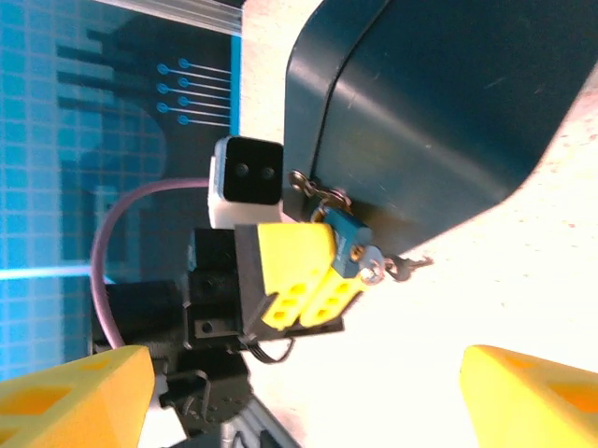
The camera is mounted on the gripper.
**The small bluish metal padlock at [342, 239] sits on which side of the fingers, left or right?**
right

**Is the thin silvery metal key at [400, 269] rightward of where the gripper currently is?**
yes

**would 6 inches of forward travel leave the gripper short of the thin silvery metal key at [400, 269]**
no

